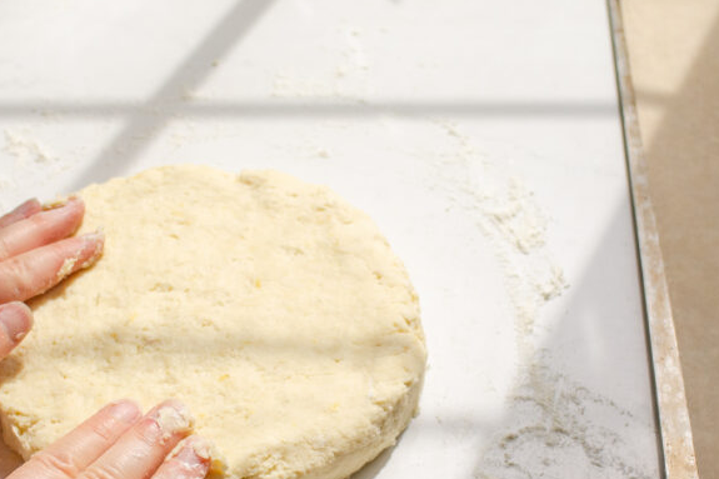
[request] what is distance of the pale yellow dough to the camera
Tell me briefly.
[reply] 52.8 cm from the camera.
